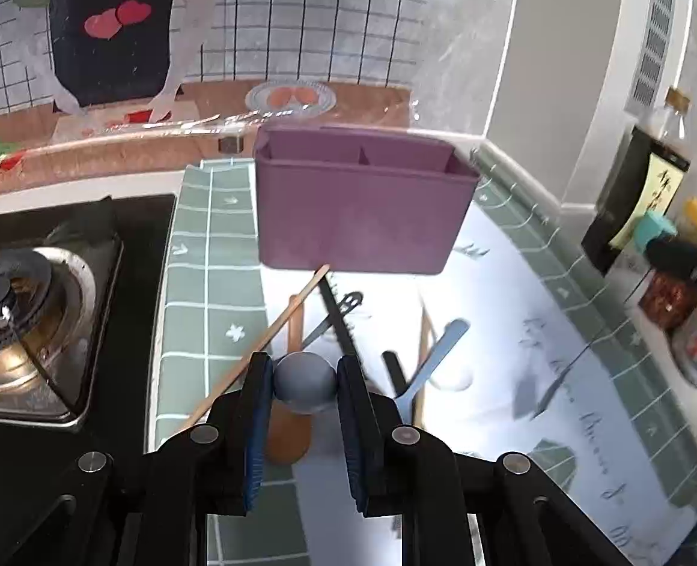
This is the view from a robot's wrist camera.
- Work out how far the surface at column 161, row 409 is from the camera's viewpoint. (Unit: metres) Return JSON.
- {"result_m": 0.206}
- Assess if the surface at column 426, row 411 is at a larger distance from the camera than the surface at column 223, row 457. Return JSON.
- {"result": true}
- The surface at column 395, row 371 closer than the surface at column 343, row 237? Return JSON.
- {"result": true}
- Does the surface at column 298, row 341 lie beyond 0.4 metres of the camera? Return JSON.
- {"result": false}
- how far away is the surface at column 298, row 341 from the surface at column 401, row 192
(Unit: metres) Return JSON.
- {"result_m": 0.140}
